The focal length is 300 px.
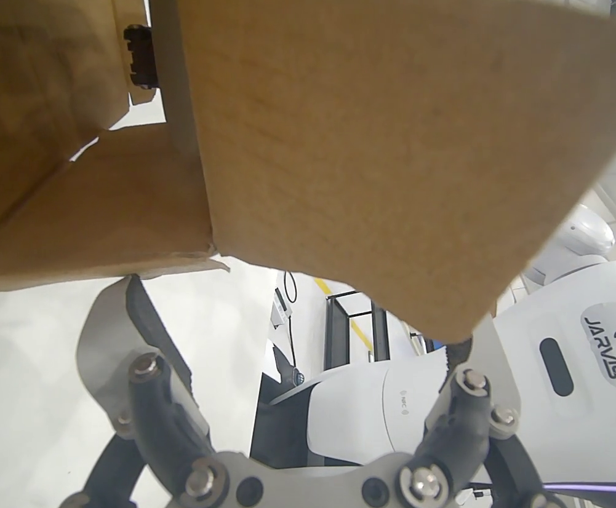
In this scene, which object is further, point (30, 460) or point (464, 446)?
point (30, 460)

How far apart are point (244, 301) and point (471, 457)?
445mm

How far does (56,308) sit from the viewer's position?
0.233 metres

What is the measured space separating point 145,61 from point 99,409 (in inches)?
10.41

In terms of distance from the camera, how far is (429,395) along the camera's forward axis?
0.435 m

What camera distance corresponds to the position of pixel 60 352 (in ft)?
0.738

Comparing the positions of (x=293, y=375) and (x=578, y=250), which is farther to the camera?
(x=293, y=375)

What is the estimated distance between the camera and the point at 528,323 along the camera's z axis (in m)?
0.368

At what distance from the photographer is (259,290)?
0.530 meters

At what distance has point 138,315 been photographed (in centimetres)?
9.3

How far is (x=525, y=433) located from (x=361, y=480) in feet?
1.302

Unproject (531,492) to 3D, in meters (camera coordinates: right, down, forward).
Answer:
(0.053, 0.057, 0.059)

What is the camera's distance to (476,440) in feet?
0.201

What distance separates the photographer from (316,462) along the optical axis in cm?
57.0

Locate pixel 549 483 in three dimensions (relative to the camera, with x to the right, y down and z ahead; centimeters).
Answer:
(29.4, 27.7, 30.2)

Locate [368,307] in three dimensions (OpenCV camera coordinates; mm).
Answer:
(623, 550, 2972)

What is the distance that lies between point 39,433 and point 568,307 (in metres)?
0.539

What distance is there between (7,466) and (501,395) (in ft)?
0.954

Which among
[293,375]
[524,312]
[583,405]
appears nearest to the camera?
[583,405]

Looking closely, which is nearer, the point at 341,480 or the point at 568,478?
the point at 341,480

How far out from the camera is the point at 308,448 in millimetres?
593

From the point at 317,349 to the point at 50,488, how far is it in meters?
1.901

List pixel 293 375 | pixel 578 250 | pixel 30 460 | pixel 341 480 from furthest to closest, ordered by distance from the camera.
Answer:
pixel 293 375 > pixel 578 250 > pixel 30 460 > pixel 341 480
